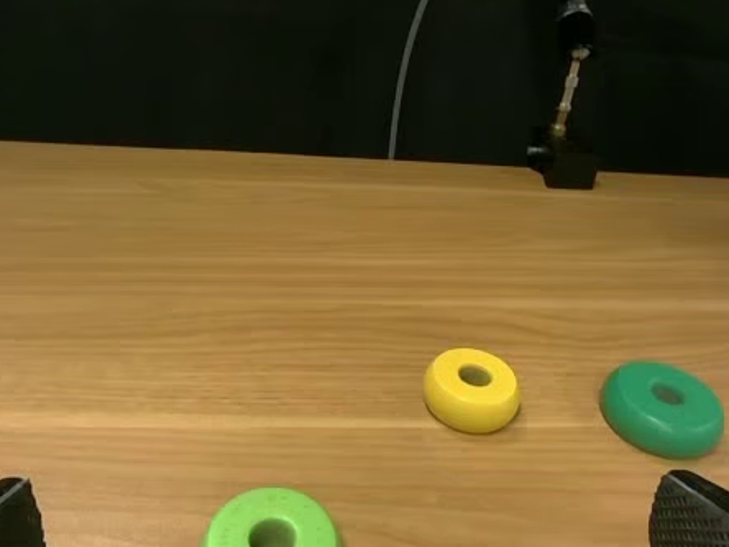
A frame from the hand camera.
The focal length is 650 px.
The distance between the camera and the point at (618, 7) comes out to 676 mm.
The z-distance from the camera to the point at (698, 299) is 456 mm.
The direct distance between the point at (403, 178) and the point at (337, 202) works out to 87 mm.
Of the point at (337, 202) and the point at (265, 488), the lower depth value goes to the point at (265, 488).
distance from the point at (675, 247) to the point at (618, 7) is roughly 298 mm
